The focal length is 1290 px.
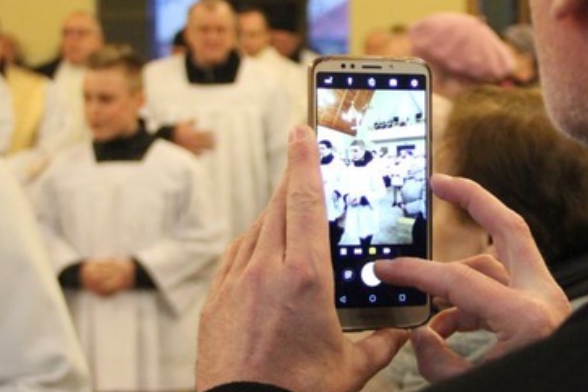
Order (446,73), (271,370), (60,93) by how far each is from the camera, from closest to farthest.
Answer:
(271,370) < (446,73) < (60,93)

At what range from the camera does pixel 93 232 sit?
4.34 m

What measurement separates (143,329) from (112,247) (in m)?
0.29

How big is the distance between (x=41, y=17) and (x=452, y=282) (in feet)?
32.2

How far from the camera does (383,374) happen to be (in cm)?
237

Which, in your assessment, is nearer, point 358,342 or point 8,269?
point 358,342

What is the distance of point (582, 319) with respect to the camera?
676 mm

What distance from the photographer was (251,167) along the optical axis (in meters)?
6.13

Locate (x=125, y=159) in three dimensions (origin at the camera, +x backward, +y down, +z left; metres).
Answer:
(-4.43, -0.12, 0.57)

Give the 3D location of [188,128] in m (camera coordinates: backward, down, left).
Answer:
(-5.66, -0.29, 0.46)

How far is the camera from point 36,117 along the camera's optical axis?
286 inches

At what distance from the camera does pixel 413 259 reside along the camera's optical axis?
1090 mm

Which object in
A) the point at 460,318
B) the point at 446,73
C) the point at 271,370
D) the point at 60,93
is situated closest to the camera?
the point at 271,370

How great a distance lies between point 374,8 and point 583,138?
9.78 metres

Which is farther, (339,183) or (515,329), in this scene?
(339,183)

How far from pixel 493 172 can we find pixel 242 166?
420 cm

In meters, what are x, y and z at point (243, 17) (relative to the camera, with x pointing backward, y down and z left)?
(-8.04, -1.11, 0.31)

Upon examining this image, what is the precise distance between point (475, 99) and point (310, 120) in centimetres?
85

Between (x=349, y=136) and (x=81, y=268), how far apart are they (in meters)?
3.09

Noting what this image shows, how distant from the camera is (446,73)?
3957 mm

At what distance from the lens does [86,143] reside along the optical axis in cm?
458

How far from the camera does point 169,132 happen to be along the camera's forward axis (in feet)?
16.9

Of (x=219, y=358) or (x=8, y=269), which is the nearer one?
(x=219, y=358)
